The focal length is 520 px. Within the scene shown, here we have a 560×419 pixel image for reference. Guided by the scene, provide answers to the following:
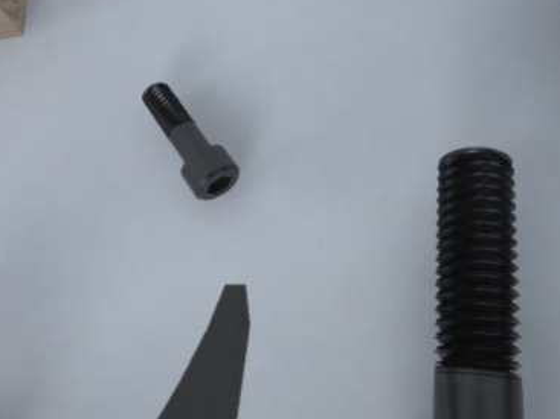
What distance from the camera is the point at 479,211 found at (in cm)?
12.3

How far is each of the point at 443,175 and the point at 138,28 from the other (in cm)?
12.5

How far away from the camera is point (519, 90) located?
163mm

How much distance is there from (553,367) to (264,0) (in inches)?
5.97

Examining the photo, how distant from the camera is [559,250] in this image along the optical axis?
0.144 metres

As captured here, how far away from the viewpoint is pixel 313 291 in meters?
0.149

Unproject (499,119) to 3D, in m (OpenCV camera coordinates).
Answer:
(0.070, -0.029, 0.161)

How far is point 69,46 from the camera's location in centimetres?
19.2

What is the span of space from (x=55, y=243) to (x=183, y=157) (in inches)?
1.88

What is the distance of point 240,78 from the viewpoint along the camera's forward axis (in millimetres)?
178

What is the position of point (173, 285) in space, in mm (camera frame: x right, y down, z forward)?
(-31, 22, 155)

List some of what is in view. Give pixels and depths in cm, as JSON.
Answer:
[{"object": "bolt", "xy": [476, 316], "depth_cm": 11.7}]

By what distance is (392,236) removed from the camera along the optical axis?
0.499 ft

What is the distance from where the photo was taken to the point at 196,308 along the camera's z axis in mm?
152
